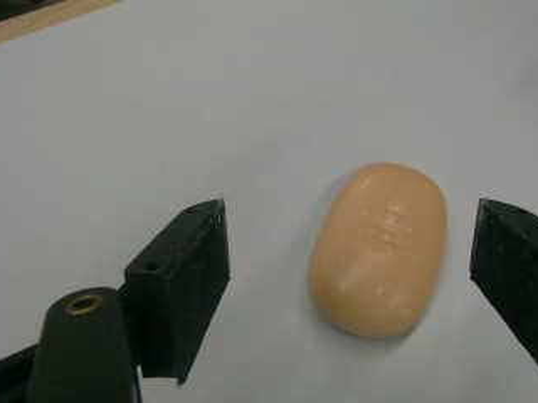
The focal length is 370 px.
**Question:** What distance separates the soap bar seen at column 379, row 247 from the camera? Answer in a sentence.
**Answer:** I'd estimate 16.5 cm.

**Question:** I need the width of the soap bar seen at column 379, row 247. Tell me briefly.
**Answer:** Close to 5.7 cm.

